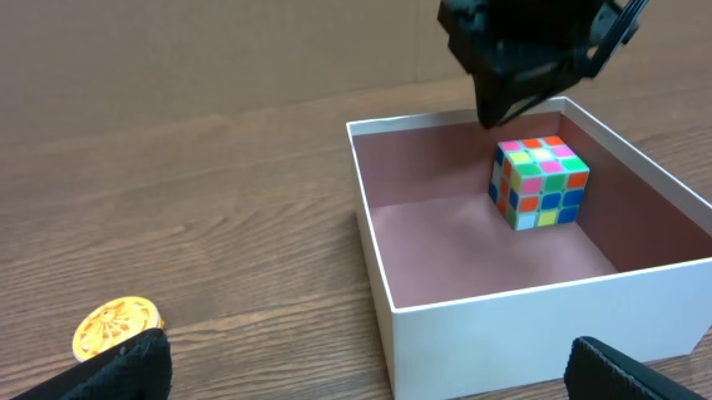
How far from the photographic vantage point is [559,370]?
0.230 metres

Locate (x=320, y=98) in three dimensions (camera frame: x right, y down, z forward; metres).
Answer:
(-0.052, -0.147, 0.596)

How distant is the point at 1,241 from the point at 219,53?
31.0 centimetres

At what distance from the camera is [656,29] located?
653mm

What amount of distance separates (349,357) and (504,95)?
0.610 feet

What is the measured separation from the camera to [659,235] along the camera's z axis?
25.3 centimetres

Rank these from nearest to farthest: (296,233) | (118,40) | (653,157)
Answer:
1. (296,233)
2. (653,157)
3. (118,40)

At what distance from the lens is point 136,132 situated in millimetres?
553

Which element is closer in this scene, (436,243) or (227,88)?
(436,243)

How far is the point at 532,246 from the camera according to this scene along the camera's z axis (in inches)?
12.85

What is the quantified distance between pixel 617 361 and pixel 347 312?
0.742 ft

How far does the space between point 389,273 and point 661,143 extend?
354 millimetres

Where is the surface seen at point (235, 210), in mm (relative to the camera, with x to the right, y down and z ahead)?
(-117, 10, 398)

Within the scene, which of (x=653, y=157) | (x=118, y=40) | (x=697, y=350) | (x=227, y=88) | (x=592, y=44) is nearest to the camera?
(x=592, y=44)

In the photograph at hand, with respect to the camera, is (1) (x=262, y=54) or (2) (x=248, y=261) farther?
(1) (x=262, y=54)

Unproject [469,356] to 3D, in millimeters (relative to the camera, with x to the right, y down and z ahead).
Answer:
(57, 79, 200)

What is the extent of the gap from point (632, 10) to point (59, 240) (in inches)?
18.79

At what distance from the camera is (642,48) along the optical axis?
665 millimetres

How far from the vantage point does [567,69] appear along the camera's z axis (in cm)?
22.7

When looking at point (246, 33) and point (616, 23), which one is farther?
point (246, 33)

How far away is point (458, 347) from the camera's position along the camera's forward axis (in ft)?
0.635

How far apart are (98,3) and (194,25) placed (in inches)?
3.98

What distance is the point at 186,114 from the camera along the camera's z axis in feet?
1.860
